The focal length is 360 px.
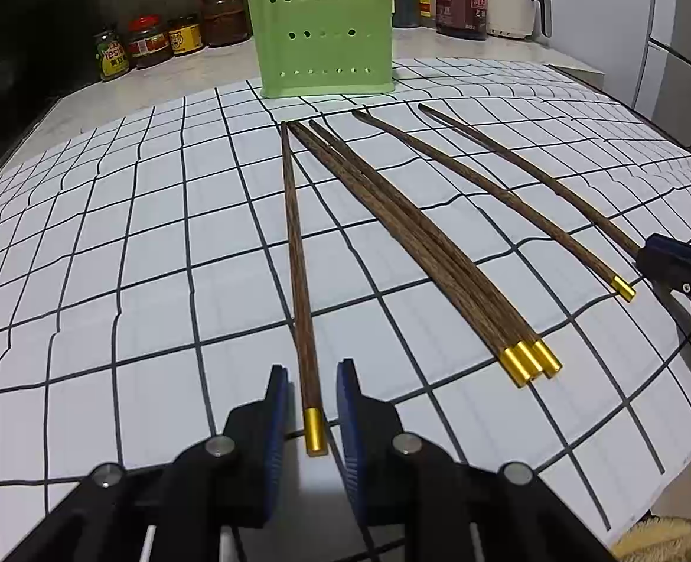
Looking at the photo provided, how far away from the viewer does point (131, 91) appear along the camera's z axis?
456 millimetres

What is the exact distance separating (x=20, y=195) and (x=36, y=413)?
272 mm

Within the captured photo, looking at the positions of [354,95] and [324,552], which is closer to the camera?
[324,552]

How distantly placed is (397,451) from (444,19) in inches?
32.06

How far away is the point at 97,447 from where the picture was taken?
10.6cm

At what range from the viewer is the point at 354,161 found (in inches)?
9.15

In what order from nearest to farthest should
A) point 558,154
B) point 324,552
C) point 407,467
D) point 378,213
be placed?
point 407,467, point 324,552, point 378,213, point 558,154

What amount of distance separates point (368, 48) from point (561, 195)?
225 millimetres

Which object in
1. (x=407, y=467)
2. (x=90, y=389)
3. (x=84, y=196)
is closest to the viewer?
(x=407, y=467)

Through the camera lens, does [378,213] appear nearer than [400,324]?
No

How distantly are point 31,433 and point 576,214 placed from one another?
0.32 metres

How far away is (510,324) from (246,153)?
210 mm

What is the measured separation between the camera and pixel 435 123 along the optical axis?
0.28m

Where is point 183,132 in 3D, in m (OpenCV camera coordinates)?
(-0.142, -0.135, 0.284)

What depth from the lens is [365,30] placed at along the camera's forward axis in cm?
28.6

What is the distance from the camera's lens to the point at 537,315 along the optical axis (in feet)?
0.49

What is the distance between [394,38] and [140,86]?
0.46 metres

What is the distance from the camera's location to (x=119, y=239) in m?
0.19

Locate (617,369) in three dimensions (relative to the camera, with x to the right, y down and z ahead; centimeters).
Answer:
(12.4, 3.8, 12.7)

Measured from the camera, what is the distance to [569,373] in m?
0.13

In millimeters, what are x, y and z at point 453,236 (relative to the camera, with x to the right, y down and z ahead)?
(56, -23, 183)

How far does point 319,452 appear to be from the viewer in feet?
0.37

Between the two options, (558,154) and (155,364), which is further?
(558,154)
